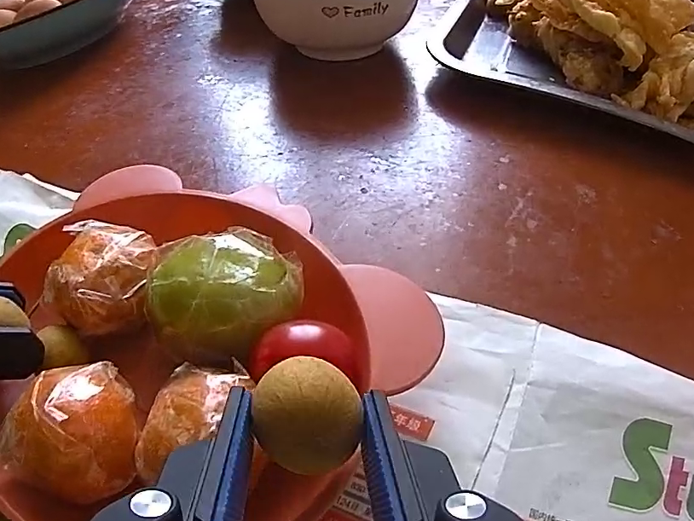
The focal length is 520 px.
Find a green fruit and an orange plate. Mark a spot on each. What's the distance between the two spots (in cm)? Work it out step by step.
Green fruit: pixel (215, 289), depth ~ 15.1 cm
Orange plate: pixel (286, 505), depth ~ 12.4 cm
Difference across the image ~ 5.8 cm
Depth difference = 15.1 - 12.4 = 2.7 cm
Total distance = sqrt(difference across the image**2 + depth difference**2) = sqrt(5.8**2 + 2.7**2) = 6.4 cm
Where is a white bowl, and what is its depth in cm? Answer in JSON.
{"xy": [328, 24], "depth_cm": 27.8}
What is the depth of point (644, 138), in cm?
24.7
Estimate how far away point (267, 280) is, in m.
0.155
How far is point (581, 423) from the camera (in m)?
0.147
